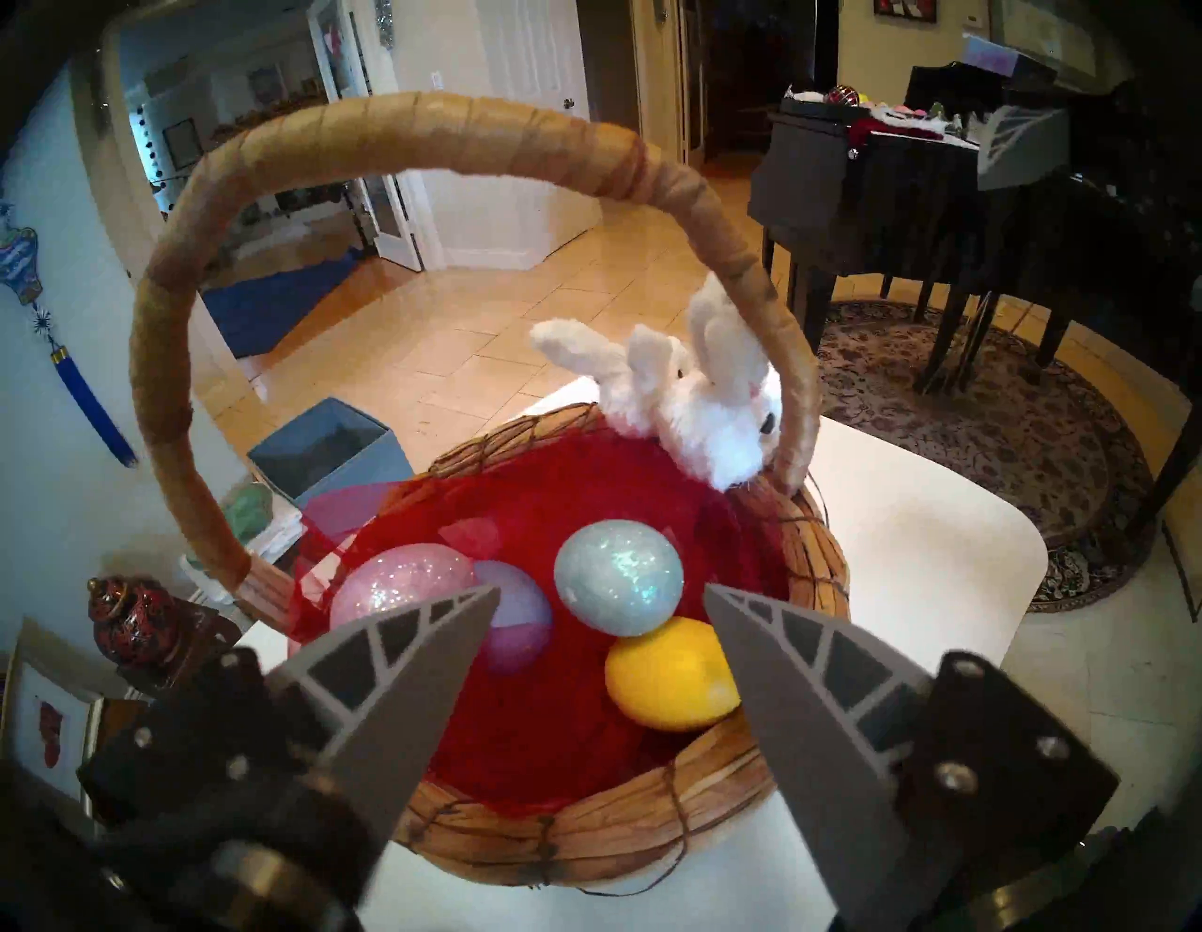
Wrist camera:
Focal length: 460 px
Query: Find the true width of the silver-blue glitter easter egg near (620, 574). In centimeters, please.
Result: About 4.4 cm
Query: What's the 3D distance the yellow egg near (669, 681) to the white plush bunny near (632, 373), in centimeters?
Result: About 13.0 cm
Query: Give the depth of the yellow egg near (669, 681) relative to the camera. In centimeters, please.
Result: About 14.7 cm
